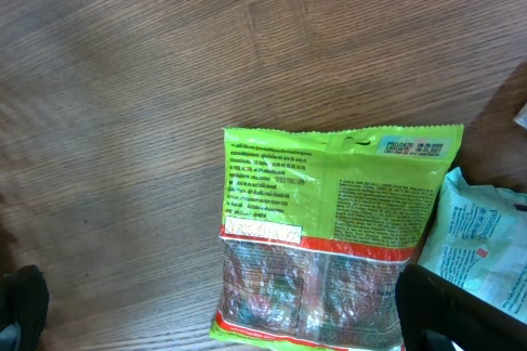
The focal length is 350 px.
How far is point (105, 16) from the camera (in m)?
0.255
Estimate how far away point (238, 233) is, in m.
0.233
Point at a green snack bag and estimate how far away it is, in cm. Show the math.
Pixel: (332, 192)
Edge pixels: (221, 227), (416, 242)
Size in the image = √((416 - 221)² + (242 - 227)²) = 196 px
True size ≈ 12.3 cm
Depth = focal length × true size / size in the image = 350 × 12.3 / 196 = 22.0 cm
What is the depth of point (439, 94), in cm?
23.1
